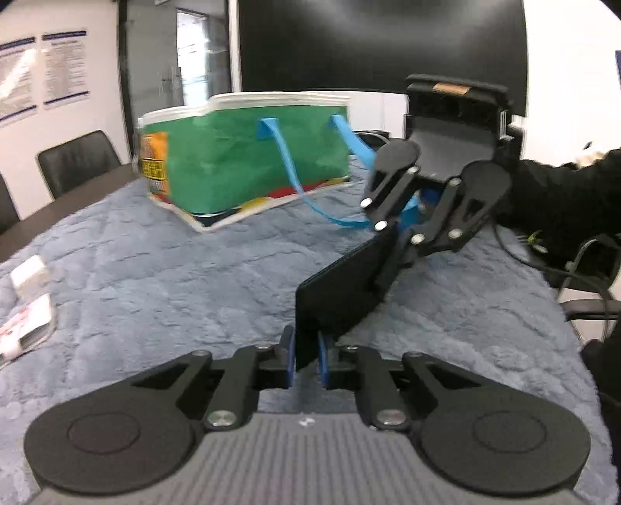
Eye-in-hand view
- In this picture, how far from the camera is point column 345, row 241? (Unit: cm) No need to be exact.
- That's 27 cm.
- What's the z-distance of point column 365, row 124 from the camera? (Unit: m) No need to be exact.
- 2.01 m from the camera.
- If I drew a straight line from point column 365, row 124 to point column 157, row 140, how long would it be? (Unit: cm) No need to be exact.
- That's roughly 202 cm.
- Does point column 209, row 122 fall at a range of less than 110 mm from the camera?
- No.
